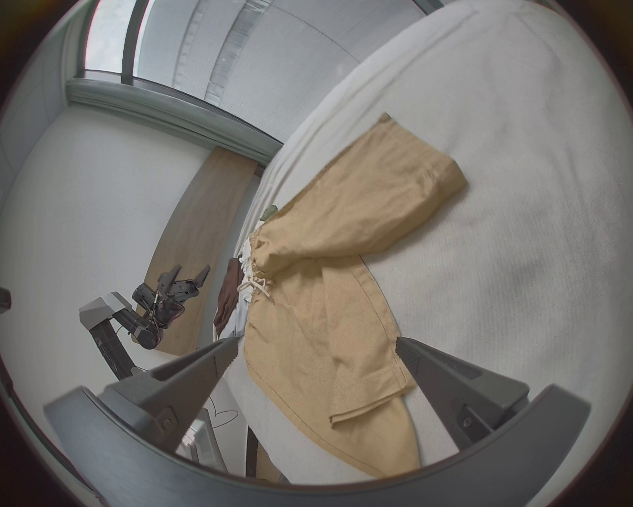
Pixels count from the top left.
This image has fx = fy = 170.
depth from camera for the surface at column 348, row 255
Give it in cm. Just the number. 20.3
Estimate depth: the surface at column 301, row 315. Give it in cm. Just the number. 24.5
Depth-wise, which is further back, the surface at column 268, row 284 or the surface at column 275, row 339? surface at column 268, row 284
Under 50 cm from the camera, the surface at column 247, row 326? yes
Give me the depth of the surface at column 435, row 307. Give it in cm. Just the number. 11.5
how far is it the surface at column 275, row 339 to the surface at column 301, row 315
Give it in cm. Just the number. 11.2
